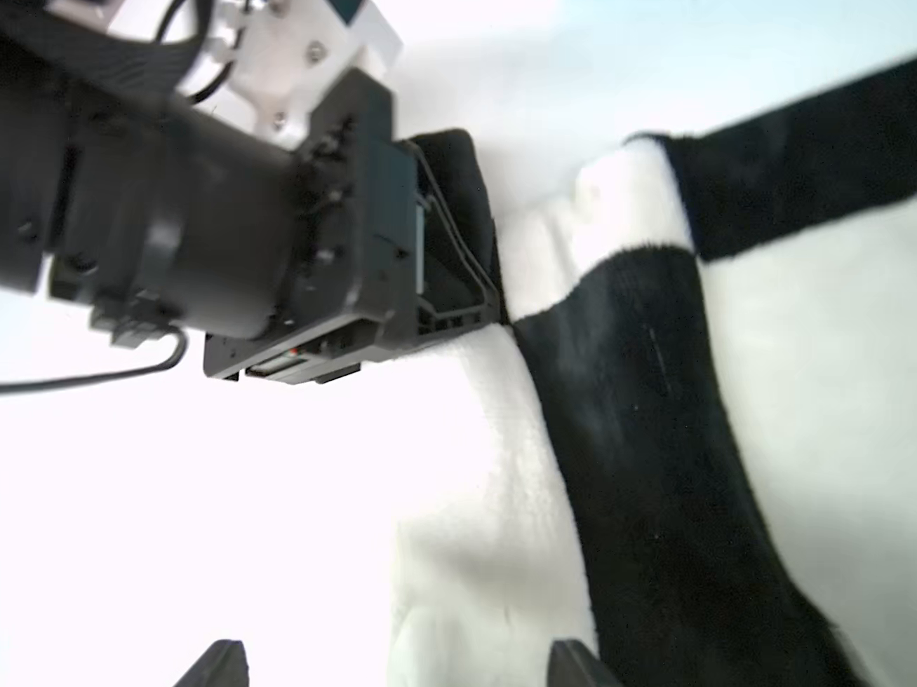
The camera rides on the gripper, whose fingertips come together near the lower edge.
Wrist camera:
Centering the tool tip on the pillowcase near (666, 451) calls for a sideways translation of 3.5 inches right.
The pillowcase near (666, 451) lies at roughly 6.2 inches from the camera.
